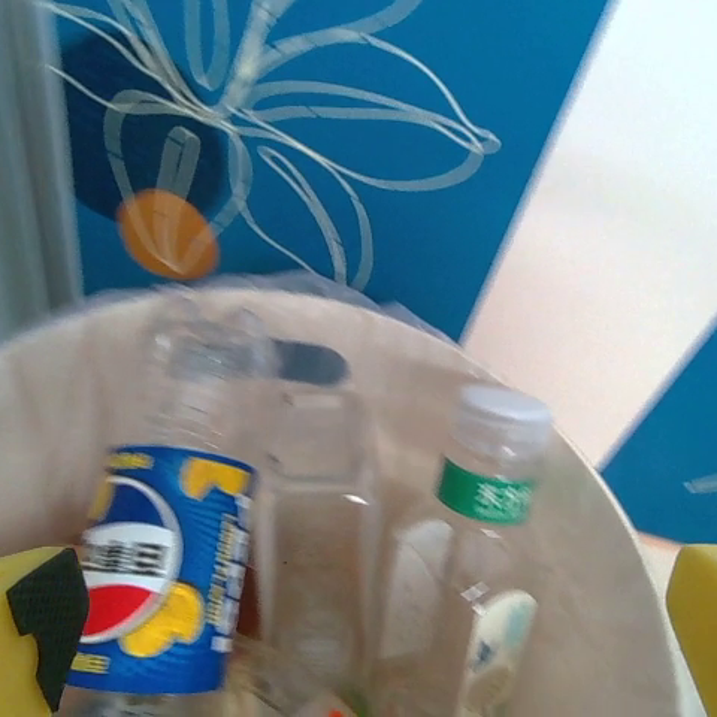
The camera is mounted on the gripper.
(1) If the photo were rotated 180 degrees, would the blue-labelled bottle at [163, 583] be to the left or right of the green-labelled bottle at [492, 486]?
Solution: Right
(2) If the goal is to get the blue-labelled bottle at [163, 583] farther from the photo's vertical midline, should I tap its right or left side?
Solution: Right
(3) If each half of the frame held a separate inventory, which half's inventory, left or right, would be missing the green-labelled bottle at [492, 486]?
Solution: Left
